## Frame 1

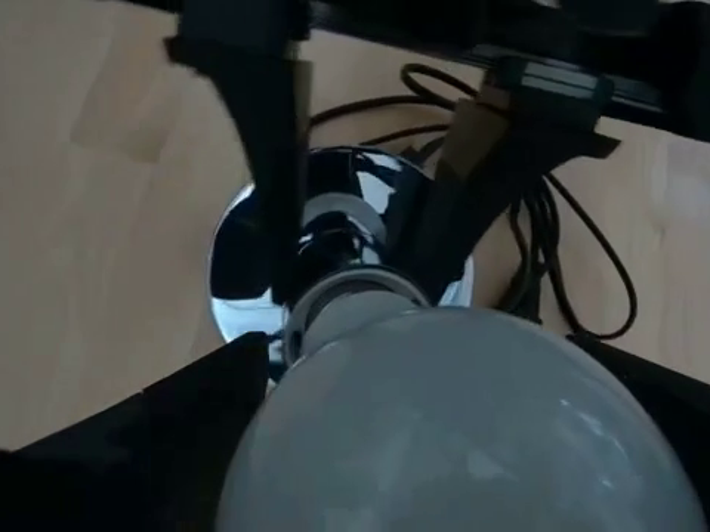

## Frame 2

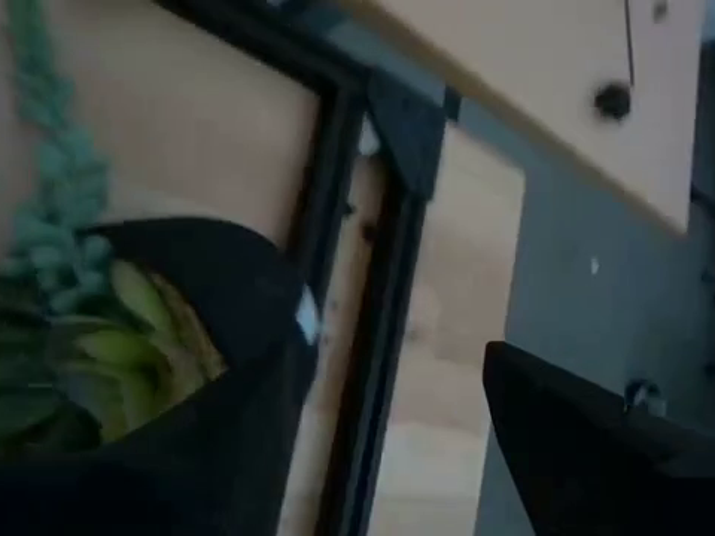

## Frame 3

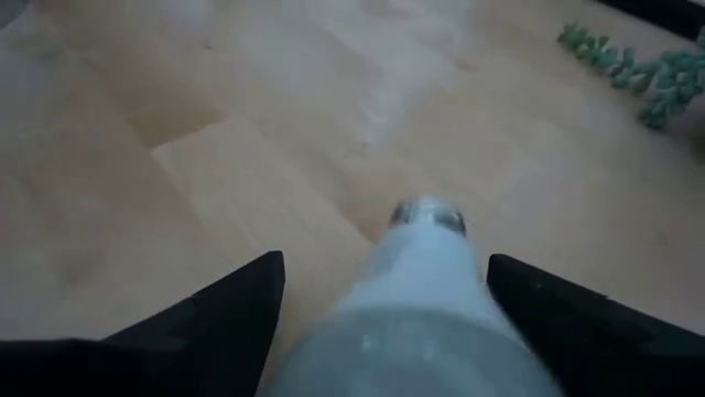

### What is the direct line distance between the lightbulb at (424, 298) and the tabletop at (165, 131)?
Close to 0.136 meters.

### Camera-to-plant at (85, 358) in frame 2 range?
Close to 0.149 meters.

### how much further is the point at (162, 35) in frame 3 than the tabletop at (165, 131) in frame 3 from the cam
I'd say 0.048 meters.

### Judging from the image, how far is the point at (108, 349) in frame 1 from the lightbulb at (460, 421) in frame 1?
About 0.205 meters.

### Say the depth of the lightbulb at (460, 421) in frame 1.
About 0.057 meters.

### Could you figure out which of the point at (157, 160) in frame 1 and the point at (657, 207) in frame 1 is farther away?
Farther: the point at (657, 207) in frame 1

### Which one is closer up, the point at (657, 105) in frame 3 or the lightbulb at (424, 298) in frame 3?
That's the lightbulb at (424, 298) in frame 3.

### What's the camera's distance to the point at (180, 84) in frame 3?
Around 0.176 meters.

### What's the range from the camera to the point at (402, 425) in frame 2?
About 0.297 meters from the camera.

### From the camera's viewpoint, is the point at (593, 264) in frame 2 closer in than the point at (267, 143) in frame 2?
No.

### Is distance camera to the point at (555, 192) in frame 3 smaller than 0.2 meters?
Yes.

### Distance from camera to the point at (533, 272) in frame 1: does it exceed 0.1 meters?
Yes.

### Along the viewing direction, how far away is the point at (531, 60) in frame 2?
That's 0.378 meters.

